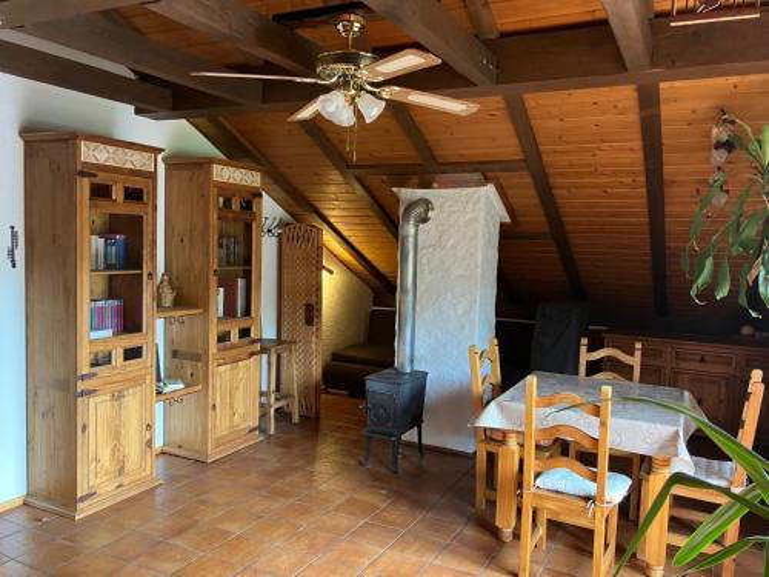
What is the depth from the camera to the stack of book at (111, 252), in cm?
385.6
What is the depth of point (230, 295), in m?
4.801
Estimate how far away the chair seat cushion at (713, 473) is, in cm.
321.9
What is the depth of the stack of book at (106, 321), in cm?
379.7
